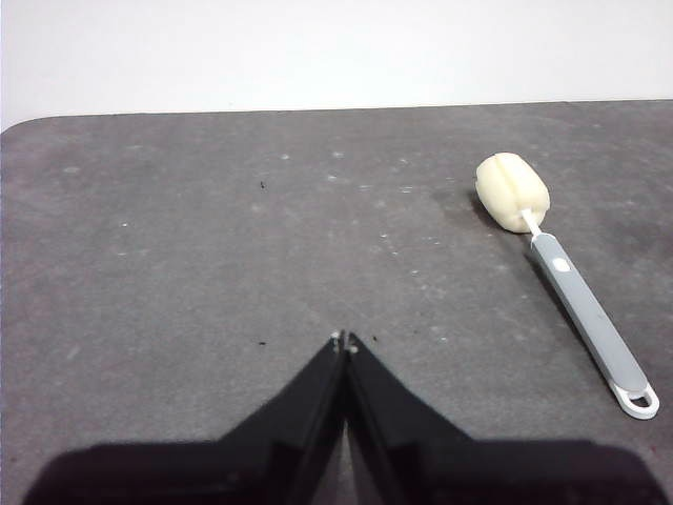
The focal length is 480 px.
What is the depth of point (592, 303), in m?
0.315
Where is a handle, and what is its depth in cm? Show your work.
Location: (627, 381)
Edge pixels: (581, 333), (608, 318)
Apparent span = √((608 - 581)² + (333 - 318)²) = 31 px
Physical span ≈ 1.9 cm
Distance = focal length · physical span / apparent span = 480 · 1.9 / 31 = 29.4 cm
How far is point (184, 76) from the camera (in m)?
0.684
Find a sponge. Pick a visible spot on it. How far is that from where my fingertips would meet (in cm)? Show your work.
Where the fingertips would meet: pixel (348, 368), depth ≈ 12.3 cm
Sponge: pixel (510, 188), depth ≈ 41.3 cm
Forward = object depth - fingertip depth = 41.3 - 12.3 = 29.0 cm
Right of the fingertips ≈ 14.2 cm
Down from the fingertips ≈ -8.5 cm
Distance = √(forward² + right² + down²) = √(29.0² + 14.2² + (-8.5)²) = 33.4 cm
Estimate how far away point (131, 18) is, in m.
0.637
